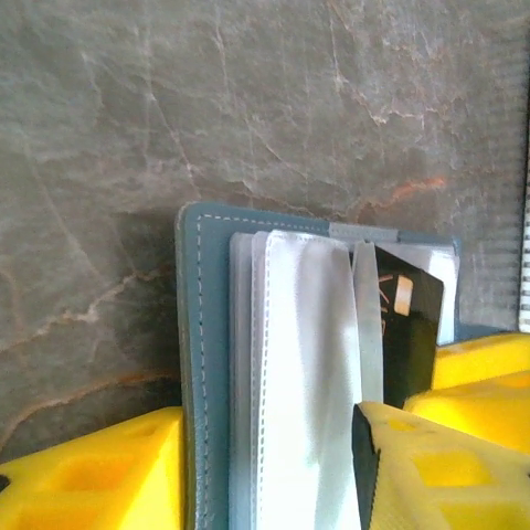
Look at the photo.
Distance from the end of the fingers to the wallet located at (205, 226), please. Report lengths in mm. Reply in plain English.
The straight-line distance between the gripper tips and the wallet located at (205, 226) is 45 mm.
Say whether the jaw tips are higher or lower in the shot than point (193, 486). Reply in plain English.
In the shot, the jaw tips appear higher than point (193, 486).
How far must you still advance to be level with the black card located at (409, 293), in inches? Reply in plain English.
To be level with the black card located at (409, 293), the gripper must still advance 2 in.
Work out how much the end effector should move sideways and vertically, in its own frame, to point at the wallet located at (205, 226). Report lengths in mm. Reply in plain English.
In the gripper's own frame, pointing the fingers straight at the wallet located at (205, 226) calls for a shift of 15 mm to the left and 40 mm up.
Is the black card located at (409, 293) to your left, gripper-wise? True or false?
False
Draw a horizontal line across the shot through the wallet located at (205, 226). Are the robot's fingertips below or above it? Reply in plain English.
In the shot, the robot's fingertips are below the wallet located at (205, 226).
